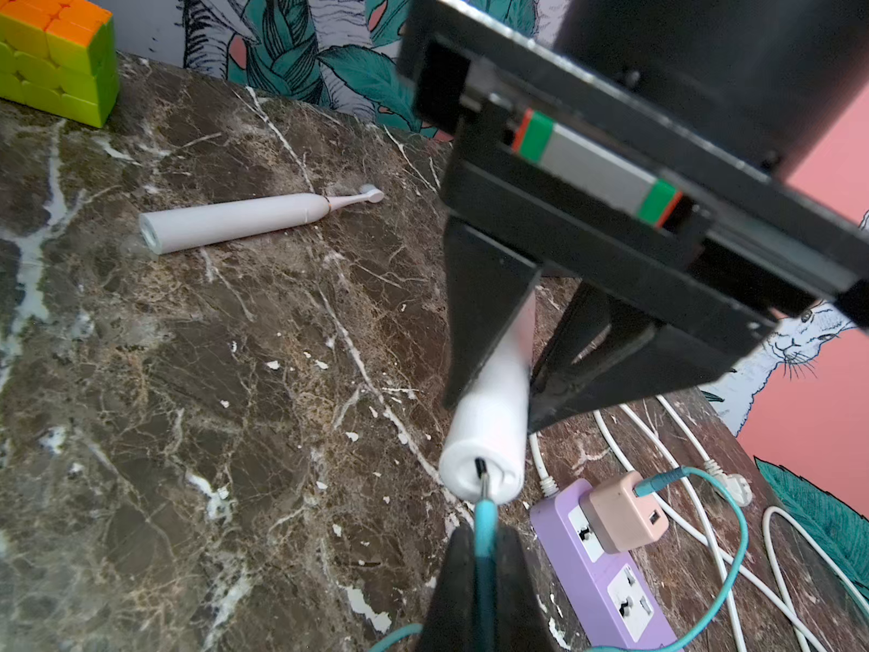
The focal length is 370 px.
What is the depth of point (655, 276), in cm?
6.7
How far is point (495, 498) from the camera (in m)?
0.107
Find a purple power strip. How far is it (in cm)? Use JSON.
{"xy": [612, 576], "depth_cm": 26.1}
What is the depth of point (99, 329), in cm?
20.5
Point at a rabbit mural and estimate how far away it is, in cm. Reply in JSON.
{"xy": [797, 338], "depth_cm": 52.5}
